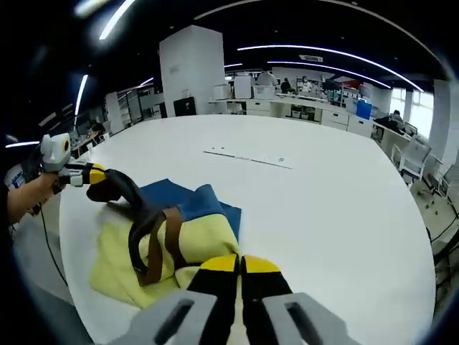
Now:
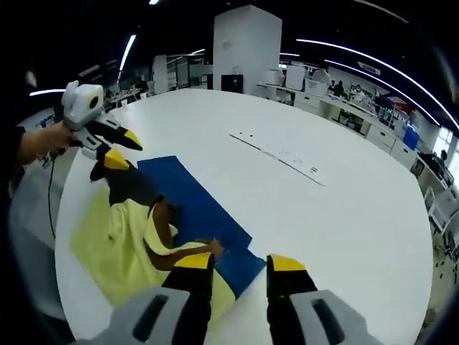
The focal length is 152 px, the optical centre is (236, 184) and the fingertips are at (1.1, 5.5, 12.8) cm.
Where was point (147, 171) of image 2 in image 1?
[148, 195]
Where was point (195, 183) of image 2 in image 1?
[196, 195]
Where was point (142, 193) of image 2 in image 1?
[152, 212]
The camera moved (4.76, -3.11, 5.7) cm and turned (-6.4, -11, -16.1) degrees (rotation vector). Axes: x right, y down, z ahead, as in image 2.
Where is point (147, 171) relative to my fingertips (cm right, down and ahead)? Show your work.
Match in image 1: (148, 195)
Lens distortion: large, but it mostly cancels out here
With the camera's turn undone = (148, 195) rotated by (6.4, 11, 16.1) degrees = (185, 159)
Shift in x = 185 - 147 = 38 px
Pixels from centre = 185 - 236 = -51 px
Depth = (focal length × move right - pixels from centre × move ahead) / shift = (152 × 4.76 - (-51) × 5.7) / 38 = (723.52 - (-290.7)) / 38 = 1014.22 / 38 = 26.7 cm
Right of the camera ≈ -17.9 cm
Down from the camera ≈ -2.7 cm
Offset = (right, down, depth) - fingertips = (-17.9, -2.7, 26.7) - (1.1, 5.5, 12.8) = (-19.0, -8.2, 13.9) cm
Between the fingers? no
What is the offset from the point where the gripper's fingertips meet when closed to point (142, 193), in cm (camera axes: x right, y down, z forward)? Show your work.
Match in image 1: (152, 212)
Lens distortion: large, but it mostly cancels out here
With the camera's turn undone = (152, 212) rotated by (6.4, 11, 16.1) degrees = (185, 175)
Shift in x = 185 - 142 = 43 px
Pixels from centre = 185 - 236 = -51 px
Depth = (focal length × move right - pixels from centre × move ahead) / shift = (152 × 4.76 - (-51) × 5.7) / 43 = (723.52 - (-290.7)) / 43 = 1014.22 / 43 = 23.6 cm
Right of the camera ≈ -17.0 cm
Down from the camera ≈ 1.6 cm
Offset = (right, down, depth) - fingertips = (-17.0, 1.6, 23.6) - (1.1, 5.5, 12.8) = (-18.1, -3.9, 10.8) cm
Between the fingers? no
